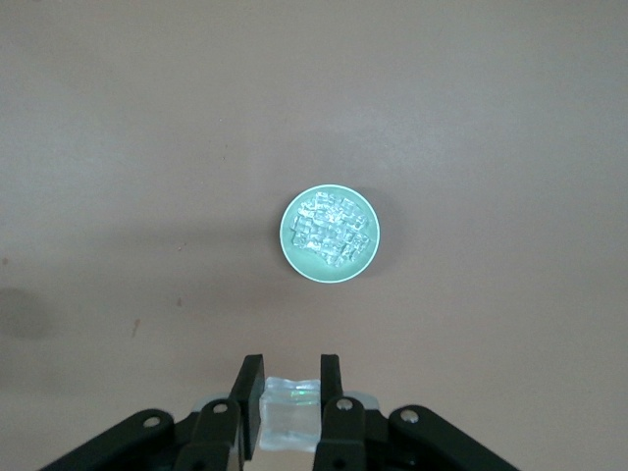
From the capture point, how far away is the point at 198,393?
2.019ft

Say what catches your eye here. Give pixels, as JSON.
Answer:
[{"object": "clear ice chunk", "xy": [290, 417]}]

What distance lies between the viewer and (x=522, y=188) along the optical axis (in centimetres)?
54.5

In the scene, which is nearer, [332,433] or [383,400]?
[332,433]

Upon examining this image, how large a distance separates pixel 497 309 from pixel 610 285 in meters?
0.170

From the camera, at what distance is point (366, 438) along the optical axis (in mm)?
105

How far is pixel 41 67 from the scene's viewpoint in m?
0.543

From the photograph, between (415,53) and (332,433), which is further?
(415,53)

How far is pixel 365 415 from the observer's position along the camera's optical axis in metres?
0.118

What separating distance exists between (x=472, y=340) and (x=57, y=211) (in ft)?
2.188

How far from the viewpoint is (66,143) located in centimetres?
55.8

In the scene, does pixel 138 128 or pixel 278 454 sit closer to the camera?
pixel 138 128

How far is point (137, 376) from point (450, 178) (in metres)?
0.580

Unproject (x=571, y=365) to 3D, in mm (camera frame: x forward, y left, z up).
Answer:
(585, -397, -200)

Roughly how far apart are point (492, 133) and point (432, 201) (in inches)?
4.93

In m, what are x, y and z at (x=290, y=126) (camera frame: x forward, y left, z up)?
(0.543, 0.036, 0.159)

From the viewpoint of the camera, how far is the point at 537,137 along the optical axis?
53.3 centimetres

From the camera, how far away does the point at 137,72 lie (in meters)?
0.539
